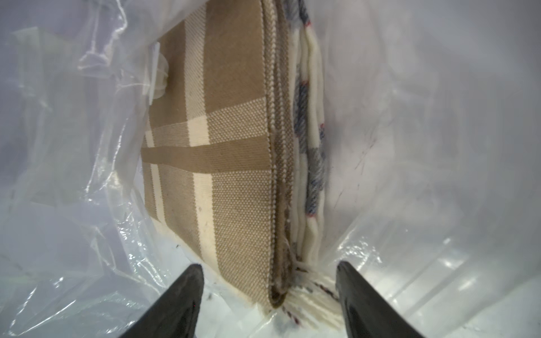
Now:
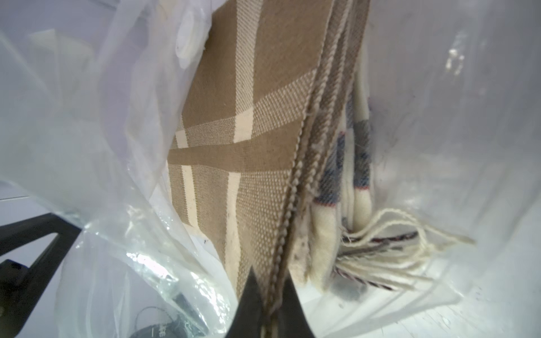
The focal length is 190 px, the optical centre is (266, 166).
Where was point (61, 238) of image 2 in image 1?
moved
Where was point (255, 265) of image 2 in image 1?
moved
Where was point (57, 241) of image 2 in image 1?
moved
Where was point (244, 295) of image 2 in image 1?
on the gripper
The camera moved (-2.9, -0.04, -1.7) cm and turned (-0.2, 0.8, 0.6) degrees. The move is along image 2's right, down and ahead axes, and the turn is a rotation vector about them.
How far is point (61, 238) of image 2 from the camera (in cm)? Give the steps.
Same point in image 1: it moved, so can't triangulate
Depth: about 15.4 cm
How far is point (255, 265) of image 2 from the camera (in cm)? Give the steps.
Same point in image 1: it moved, so can't triangulate
Depth: about 8.3 cm
